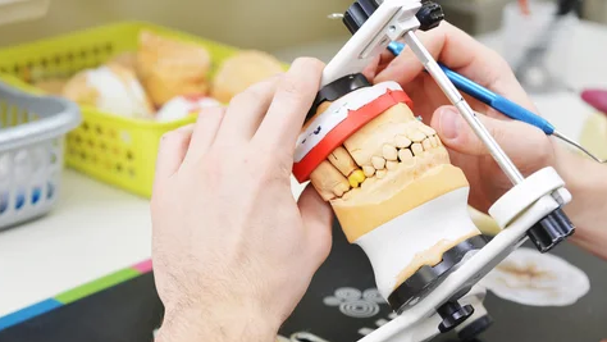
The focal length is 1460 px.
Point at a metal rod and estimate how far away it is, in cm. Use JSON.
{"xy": [464, 108], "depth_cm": 66.0}
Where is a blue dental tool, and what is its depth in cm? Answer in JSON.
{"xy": [500, 104], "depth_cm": 71.4}
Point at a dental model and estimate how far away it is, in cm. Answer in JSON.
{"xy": [387, 182], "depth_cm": 66.0}
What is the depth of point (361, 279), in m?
0.837
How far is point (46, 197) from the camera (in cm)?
89.2
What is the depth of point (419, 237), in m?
0.662
